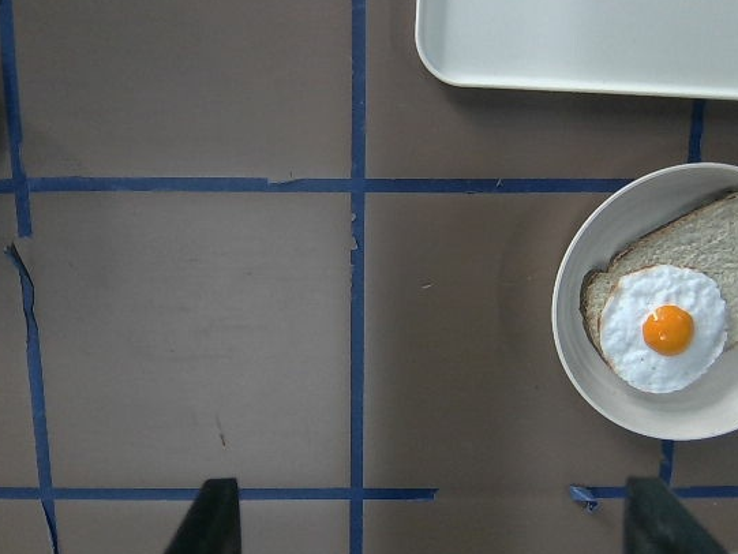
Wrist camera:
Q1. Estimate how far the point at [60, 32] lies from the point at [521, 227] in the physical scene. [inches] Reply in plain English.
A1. Roughly 13.8 in.

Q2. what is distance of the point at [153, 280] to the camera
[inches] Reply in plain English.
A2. It's 18.3 in away.

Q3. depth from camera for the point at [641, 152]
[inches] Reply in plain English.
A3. The camera is 17.6 in from the point at [641, 152].

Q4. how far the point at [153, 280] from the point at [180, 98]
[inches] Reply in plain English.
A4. The distance is about 5.2 in.

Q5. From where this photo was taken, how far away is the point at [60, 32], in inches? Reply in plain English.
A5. Its depth is about 17.1 in.

